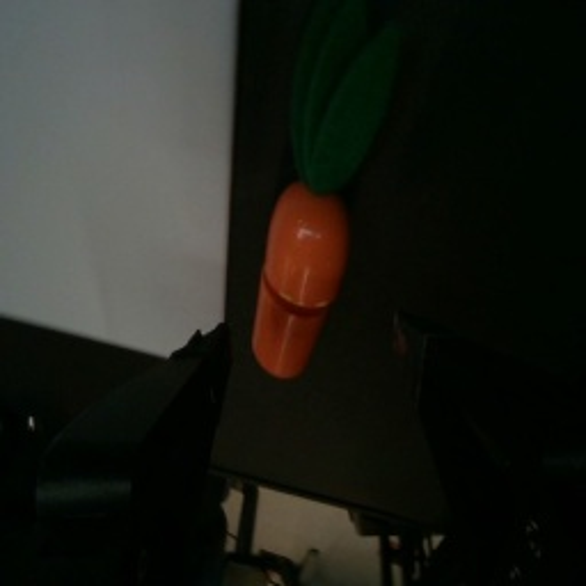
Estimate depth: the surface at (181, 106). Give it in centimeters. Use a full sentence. The surface at (181, 106) appears at a camera distance of 16.7 centimeters.
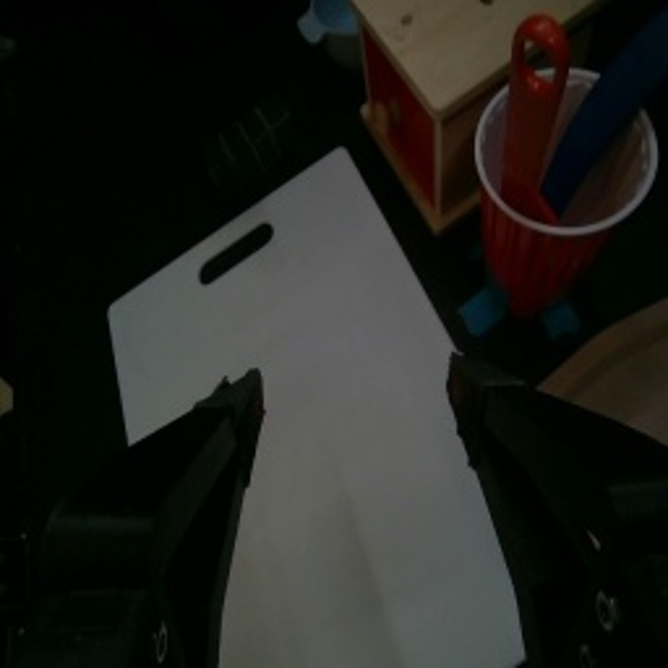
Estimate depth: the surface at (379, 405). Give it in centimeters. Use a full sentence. The surface at (379, 405) appears at a camera distance of 33.4 centimeters.
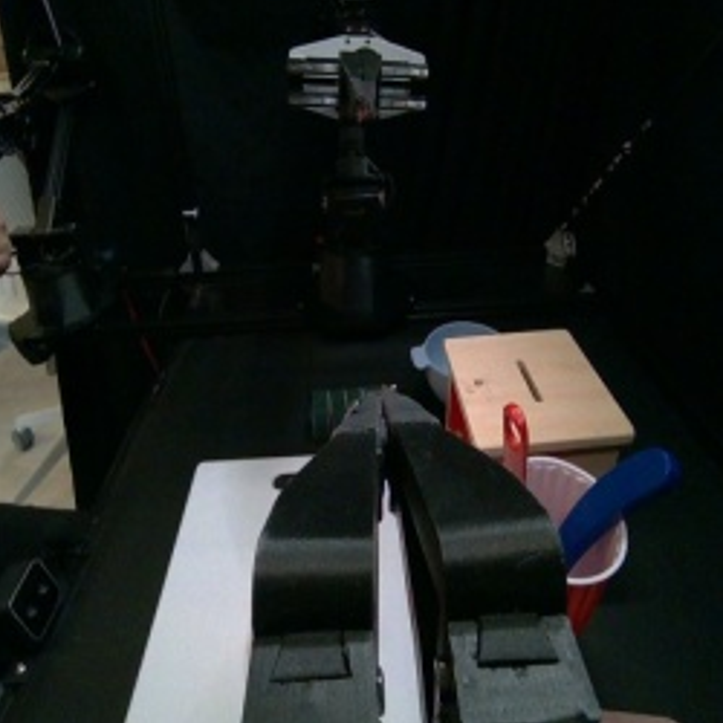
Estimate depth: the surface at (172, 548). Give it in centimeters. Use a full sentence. The surface at (172, 548) appears at a camera distance of 49.1 centimeters.
